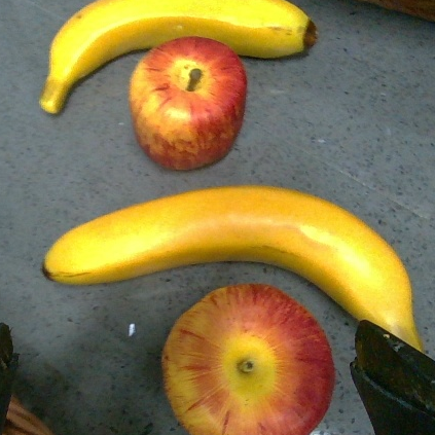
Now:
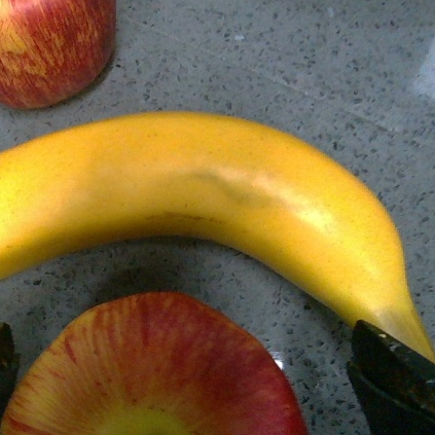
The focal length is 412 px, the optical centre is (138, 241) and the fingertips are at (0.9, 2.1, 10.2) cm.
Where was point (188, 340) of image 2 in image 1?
[276, 305]
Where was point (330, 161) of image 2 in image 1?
[371, 231]
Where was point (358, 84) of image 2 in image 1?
[402, 183]
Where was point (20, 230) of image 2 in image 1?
[176, 242]
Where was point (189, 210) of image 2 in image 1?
[279, 246]
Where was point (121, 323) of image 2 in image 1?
[242, 292]
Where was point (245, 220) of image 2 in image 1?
[313, 257]
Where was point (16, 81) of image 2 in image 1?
[178, 155]
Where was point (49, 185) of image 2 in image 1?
[197, 219]
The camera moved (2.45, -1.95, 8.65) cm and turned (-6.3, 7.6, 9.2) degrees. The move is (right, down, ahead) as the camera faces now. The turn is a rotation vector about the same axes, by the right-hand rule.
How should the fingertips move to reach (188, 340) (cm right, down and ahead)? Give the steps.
Same point in image 1: (276, 305)
Lens distortion: small
With the camera's turn undone = (276, 305) rotated by (6.3, -7.6, -9.2) degrees = (221, 240)
Shift in y = 240 - 340 = -100 px
Pixels from centre = 240 - 241 = -1 px
Depth = (focal length * move down - pixels from centre * move ahead) / shift = (412 * (-1.95) - (-1) * 8.65) / (-100) = (-803.4 - (-8.65)) / (-100) = -794.75 / (-100) = 7.9 cm
Right of the camera = (x - centre x) * depth / focal length = (188 - 138) * 7.9 / 412 = 1.0 cm
Down from the camera = (y - centre y) * depth / focal length = (340 - 241) * 7.9 / 412 = 1.9 cm
From the fingertips = (right, down, depth) - fingertips = (1.0, 1.9, 7.9) - (0.9, 2.1, 10.2) = (0.1, -0.2, -2.3) cm
Would closing now pinch that exact spot? maybe
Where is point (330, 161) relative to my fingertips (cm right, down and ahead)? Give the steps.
Same point in image 1: (371, 231)
Lens distortion: small
With the camera's turn undone = (371, 231) rotated by (6.3, -7.6, -9.2) degrees = (298, 156)
Shift in x = 298 - 330 = -32 px
Pixels from centre = 298 - 138 = 160 px
Depth = (focal length * move right - pixels from centre * move ahead) / shift = (412 * 2.45 - 160 * 8.65) / (-32) = (1009.4 - 1384) / (-32) = -374.6 / (-32) = 11.7 cm
Right of the camera = (x - centre x) * depth / focal length = (330 - 138) * 11.7 / 412 = 5.5 cm
Down from the camera = (y - centre y) * depth / focal length = (161 - 241) * 11.7 / 412 = -2.3 cm
From the fingertips = (right, down, depth) - fingertips = (5.5, -2.3, 11.7) - (0.9, 2.1, 10.2) = (4.6, -4.4, 1.5) cm
Would closing now pinch that exact spot? no
